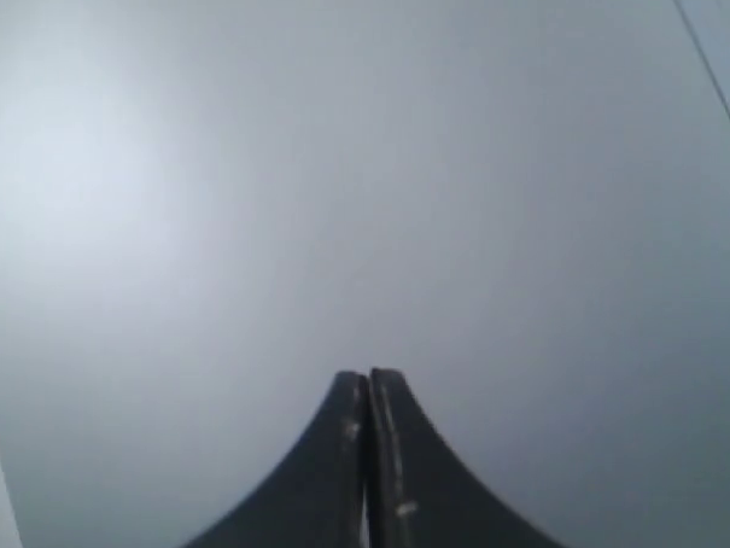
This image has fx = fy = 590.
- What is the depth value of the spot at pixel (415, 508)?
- Approx. 0.072 m
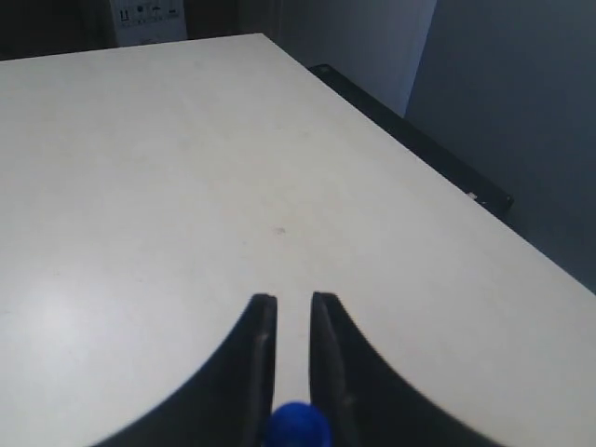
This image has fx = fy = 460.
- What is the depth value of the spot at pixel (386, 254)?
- Approx. 0.381 m
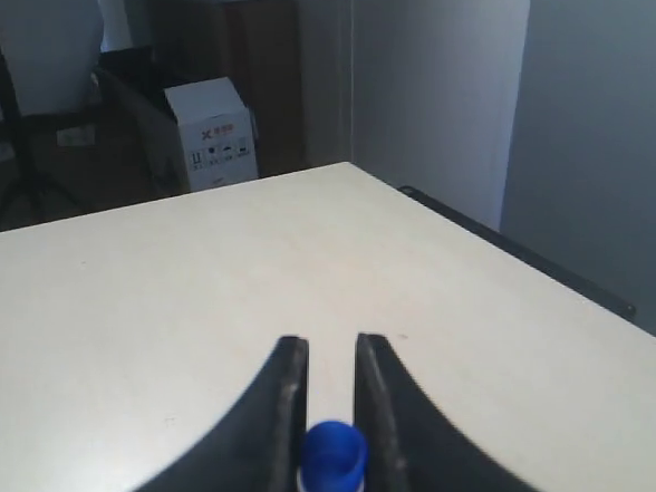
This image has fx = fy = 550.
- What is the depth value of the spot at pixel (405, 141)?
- Approx. 1.312 m
